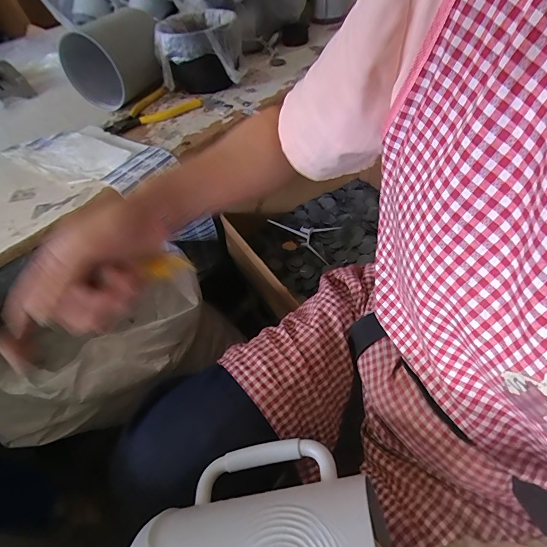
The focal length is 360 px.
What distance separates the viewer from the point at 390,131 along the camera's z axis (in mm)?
270

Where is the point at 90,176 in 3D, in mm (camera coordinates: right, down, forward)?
(-278, -147, 541)

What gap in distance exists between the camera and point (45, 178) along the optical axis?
1.802 feet

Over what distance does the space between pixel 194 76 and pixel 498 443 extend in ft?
2.502

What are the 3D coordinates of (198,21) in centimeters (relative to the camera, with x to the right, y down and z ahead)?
(-15.1, -50.6, 71.6)

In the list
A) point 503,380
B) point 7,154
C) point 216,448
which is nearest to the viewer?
point 503,380

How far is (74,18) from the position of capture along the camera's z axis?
0.809 m

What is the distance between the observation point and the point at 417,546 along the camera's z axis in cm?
31.1

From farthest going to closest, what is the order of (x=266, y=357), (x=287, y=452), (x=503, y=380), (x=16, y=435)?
(x=16, y=435), (x=266, y=357), (x=287, y=452), (x=503, y=380)

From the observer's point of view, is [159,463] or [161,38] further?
[161,38]

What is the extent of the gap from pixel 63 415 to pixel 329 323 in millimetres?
437

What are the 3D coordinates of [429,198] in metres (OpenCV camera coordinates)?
(0.101, -0.049, 0.231)

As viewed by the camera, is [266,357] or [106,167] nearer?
[266,357]

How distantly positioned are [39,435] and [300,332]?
17.33 inches

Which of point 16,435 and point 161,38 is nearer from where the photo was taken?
point 16,435

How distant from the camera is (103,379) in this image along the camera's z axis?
540mm

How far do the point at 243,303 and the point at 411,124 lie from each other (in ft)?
2.558

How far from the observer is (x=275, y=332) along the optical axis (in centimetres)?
43.6

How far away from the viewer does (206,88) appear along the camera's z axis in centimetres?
75.4

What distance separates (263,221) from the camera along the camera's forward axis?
2.592 ft

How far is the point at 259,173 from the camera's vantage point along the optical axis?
1.315 feet

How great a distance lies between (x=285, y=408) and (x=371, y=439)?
118 millimetres

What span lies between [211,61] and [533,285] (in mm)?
744
